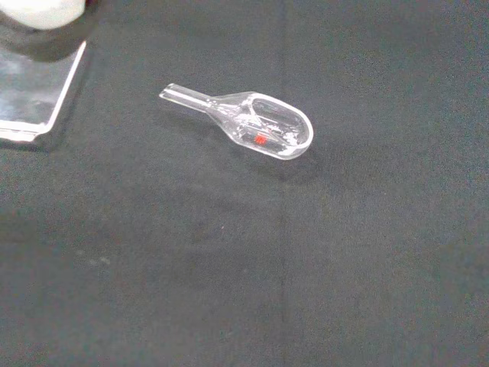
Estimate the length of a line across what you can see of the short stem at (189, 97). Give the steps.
Real size ≈ 3.4 cm
Edge pixels: (164, 89), (209, 104)
Size in the image = √((209 - 164)² + (104 - 89)²) = 47 px
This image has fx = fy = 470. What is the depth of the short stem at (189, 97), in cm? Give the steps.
Depth = focal length × real size / size in the image = 470 × 3.4 / 47 = 34.0 cm
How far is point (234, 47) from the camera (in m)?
0.377
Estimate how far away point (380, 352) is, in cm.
24.6
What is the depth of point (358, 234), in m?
0.287
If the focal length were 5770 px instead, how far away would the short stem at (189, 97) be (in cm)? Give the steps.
Depth = focal length × real size / size in the image = 5770 × 3.4 / 47 = 417.4 cm
